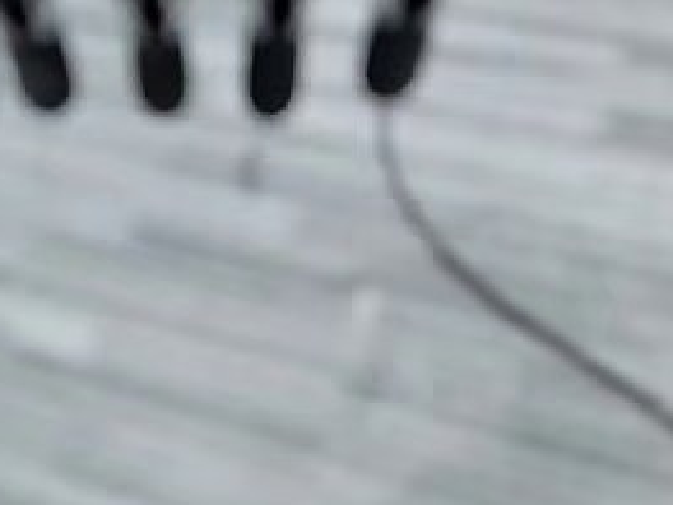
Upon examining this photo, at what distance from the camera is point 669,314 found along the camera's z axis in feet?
2.03

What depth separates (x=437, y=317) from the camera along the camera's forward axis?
625 millimetres

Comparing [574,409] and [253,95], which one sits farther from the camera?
[574,409]

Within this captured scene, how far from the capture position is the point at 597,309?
0.62 meters

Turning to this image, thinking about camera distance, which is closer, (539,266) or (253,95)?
(253,95)

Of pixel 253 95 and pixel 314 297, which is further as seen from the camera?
pixel 314 297

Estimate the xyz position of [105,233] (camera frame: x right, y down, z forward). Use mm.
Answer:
(-196, -16, 662)

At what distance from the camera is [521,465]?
588mm

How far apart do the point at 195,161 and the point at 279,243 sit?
4.21 inches

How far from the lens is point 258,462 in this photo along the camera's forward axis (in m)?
0.59

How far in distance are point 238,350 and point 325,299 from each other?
7.9 centimetres

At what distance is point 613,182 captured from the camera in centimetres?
65.5

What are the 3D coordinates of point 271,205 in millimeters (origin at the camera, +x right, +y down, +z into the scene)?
(-54, -39, 663)

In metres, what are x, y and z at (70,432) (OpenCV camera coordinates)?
(-0.207, 0.140, 0.606)

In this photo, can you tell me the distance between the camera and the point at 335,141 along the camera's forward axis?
26.75 inches

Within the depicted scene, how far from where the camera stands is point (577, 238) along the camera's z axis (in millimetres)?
641

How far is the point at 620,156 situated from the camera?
663 millimetres

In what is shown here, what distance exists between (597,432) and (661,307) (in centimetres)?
10.5

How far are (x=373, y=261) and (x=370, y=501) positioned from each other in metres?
0.18

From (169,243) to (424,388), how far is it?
23.4cm

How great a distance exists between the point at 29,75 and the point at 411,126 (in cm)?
55.6
